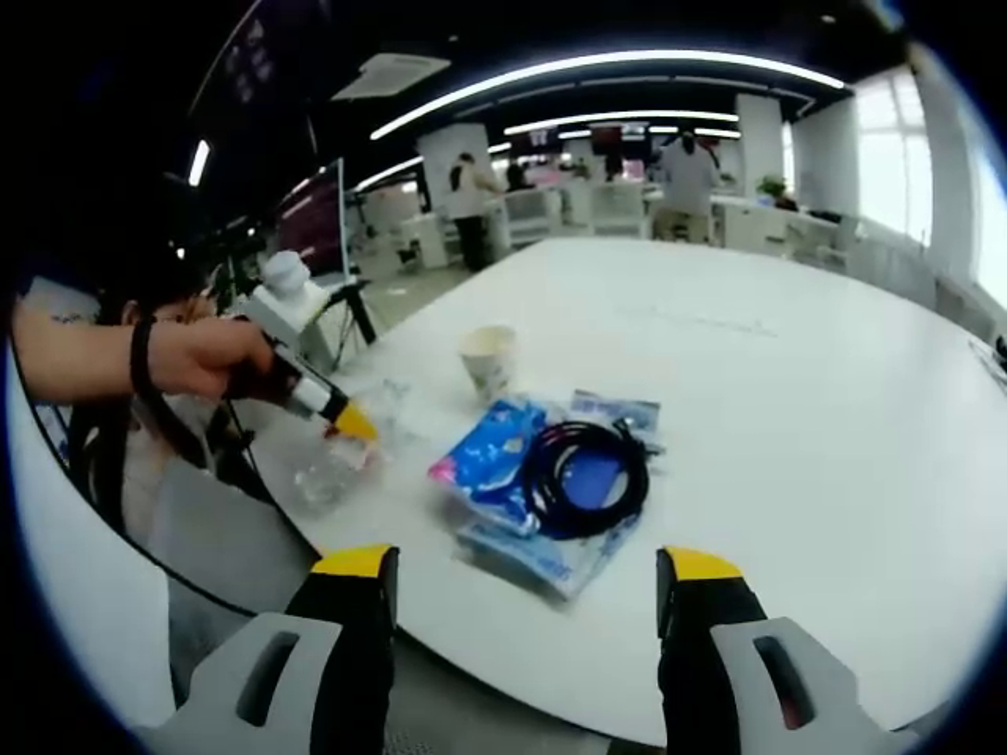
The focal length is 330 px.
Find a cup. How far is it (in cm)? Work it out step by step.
Pixel: (483, 368)
Opposite edges: (464, 364), (515, 364)
Size in the image = 515 − 464 = 51 px
Real size ≈ 5.7 cm
Depth = focal length × real size ÷ size in the image = 330 × 5.7 ÷ 51 = 36.9 cm
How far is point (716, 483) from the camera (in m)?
0.26
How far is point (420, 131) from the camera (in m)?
3.66
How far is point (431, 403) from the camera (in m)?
0.44
